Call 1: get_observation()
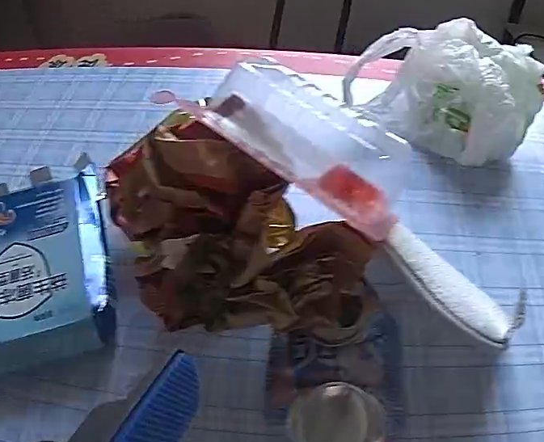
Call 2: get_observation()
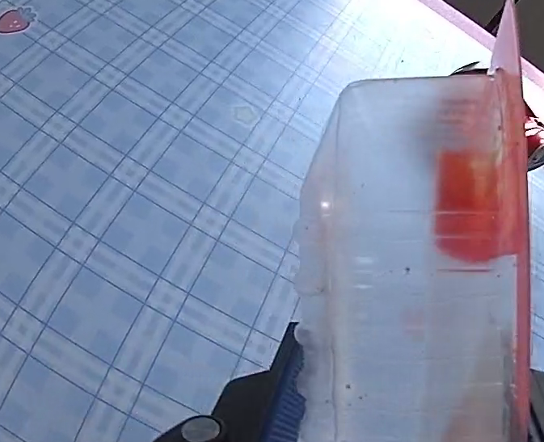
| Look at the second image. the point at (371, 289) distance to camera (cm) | 9.3 |
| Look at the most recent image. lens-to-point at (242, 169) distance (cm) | 28.8 |
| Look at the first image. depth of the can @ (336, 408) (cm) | 27.3 |
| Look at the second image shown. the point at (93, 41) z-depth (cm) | 29.6 |
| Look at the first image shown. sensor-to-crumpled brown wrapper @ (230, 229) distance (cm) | 29.8 |
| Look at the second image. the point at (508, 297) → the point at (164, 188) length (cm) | 20.9 |
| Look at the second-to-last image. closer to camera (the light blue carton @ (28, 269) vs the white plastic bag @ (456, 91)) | light blue carton |
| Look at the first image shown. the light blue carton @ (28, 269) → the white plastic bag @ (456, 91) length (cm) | 38.5 |
